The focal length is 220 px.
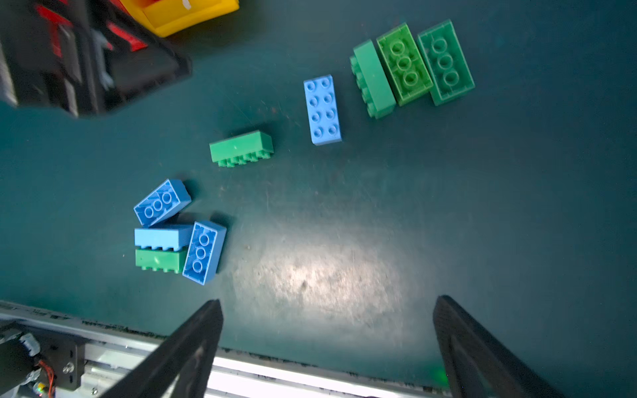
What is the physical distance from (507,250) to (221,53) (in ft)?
1.27

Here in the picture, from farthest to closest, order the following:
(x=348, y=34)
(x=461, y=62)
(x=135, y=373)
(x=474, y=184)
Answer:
(x=348, y=34)
(x=474, y=184)
(x=461, y=62)
(x=135, y=373)

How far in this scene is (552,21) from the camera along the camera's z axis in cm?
21.7

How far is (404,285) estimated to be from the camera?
0.24 meters

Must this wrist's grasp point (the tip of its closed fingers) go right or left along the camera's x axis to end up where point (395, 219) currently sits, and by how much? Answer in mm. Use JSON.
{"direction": "right", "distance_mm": 85}

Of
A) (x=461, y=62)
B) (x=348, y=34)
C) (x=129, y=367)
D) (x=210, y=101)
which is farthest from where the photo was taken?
(x=129, y=367)

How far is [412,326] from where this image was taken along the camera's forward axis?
0.797 feet

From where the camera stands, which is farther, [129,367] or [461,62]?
[129,367]

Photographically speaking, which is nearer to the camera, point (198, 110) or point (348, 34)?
point (348, 34)

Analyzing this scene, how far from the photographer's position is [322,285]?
10.30 inches

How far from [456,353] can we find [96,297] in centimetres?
45.6

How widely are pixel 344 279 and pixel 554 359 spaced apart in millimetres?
212

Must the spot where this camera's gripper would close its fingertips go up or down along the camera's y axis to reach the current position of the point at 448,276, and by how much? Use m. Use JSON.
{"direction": "down", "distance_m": 0.038}

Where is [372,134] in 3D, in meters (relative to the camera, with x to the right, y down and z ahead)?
(0.060, -0.054, 0.250)

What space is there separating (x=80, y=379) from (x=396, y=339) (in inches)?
17.61

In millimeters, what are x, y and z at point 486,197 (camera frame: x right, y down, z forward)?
(171, 11, 229)

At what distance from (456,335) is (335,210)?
0.597 feet

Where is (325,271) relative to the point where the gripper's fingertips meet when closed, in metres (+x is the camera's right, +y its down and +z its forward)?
(0.009, 0.042, 0.167)

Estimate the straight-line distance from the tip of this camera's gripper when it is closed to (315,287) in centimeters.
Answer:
18.0

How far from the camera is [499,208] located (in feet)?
0.74

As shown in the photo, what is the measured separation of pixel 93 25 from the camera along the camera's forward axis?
124mm

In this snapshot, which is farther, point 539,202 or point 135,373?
point 539,202

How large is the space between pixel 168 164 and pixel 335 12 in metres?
0.28

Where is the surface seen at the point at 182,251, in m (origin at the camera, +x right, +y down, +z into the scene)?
(-0.165, 0.073, 0.270)

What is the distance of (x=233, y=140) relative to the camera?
0.25m

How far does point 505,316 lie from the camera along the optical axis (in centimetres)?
22.6

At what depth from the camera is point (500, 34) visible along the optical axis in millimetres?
226
